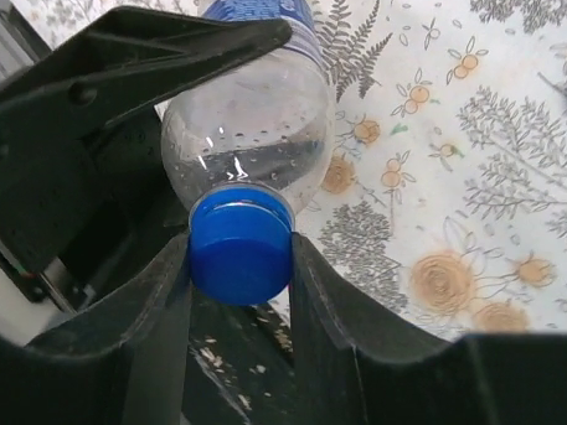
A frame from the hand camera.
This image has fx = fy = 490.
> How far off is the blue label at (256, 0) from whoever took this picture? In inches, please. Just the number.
9.2
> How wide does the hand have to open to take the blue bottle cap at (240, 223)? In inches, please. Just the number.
1.1
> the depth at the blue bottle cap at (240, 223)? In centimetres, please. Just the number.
13.8
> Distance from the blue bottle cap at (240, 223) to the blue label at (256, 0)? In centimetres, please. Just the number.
13.8
